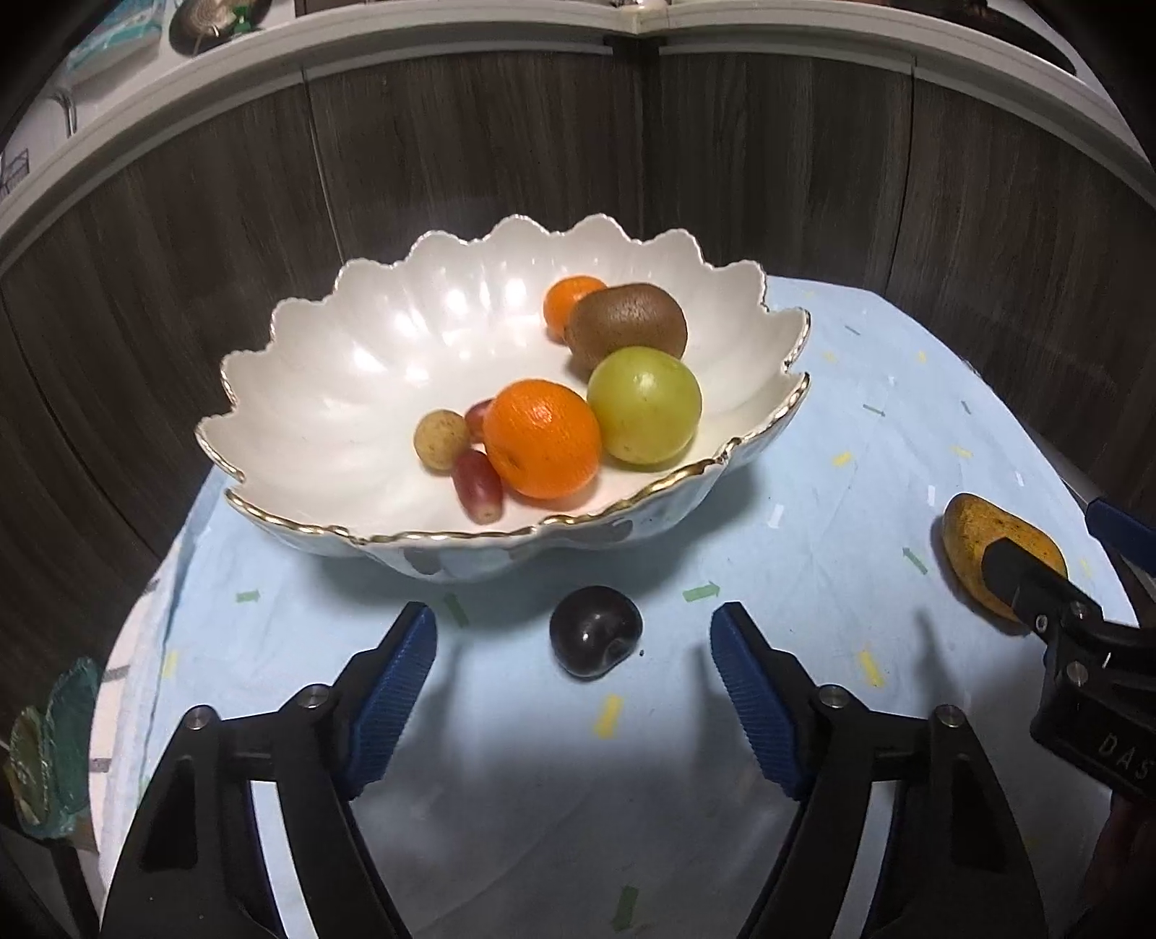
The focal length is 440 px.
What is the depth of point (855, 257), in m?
0.37
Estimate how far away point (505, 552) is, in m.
0.10
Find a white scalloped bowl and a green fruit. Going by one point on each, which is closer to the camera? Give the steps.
White scalloped bowl: at (439, 327), depth ≈ 27.7 cm
Green fruit: at (644, 399), depth ≈ 16.2 cm
Compare the depths: 16.2 < 27.7
Answer: green fruit
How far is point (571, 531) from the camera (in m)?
0.11
